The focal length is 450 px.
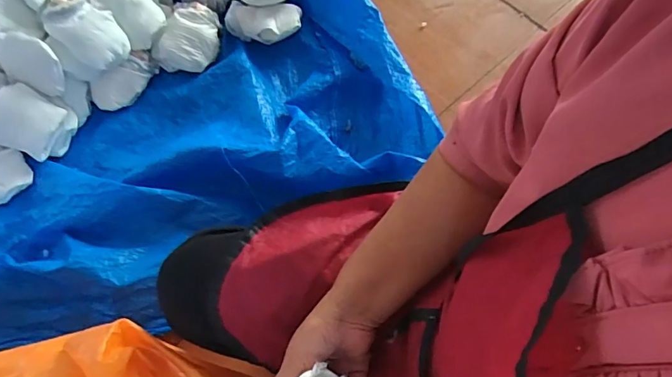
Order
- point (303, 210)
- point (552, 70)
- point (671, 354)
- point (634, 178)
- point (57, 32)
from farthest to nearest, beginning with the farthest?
point (57, 32) > point (303, 210) > point (552, 70) > point (634, 178) > point (671, 354)

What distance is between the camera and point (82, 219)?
2.824 feet

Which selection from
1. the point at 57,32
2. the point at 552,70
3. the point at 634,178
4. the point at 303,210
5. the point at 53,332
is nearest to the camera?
the point at 634,178

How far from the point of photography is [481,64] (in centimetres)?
115.9

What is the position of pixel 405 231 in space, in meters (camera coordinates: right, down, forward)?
(0.064, 0.041, 0.415)

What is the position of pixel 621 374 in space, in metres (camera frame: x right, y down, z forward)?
(0.121, 0.079, 0.182)

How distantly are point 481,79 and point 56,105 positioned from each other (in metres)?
0.957

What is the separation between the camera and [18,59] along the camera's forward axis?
0.925 metres

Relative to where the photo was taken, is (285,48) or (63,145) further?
(285,48)

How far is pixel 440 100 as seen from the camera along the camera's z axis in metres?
1.087

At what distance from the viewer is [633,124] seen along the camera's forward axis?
0.673 ft

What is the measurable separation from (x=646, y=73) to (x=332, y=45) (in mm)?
943

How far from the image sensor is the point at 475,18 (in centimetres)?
121.8

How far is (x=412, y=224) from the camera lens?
41.4 centimetres

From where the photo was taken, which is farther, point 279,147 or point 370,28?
point 370,28

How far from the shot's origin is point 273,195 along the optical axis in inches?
35.17

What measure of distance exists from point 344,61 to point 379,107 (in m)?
0.131

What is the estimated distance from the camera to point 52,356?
59.7cm

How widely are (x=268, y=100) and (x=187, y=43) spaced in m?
0.224

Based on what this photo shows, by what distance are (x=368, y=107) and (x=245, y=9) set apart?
36.9cm

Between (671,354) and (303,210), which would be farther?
(303,210)

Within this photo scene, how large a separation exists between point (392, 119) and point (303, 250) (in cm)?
64.0

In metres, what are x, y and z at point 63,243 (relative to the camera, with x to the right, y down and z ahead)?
(-0.518, 0.107, 0.879)
